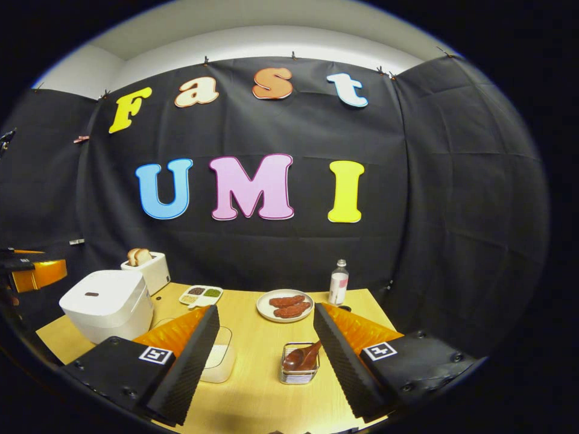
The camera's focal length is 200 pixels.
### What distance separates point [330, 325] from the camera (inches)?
4 inches

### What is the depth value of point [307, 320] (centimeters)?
55 centimeters

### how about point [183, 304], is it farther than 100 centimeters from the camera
nope

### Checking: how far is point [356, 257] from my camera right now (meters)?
0.88 meters

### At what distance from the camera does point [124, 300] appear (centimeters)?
30 centimeters

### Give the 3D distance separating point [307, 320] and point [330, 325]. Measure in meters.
0.55 meters

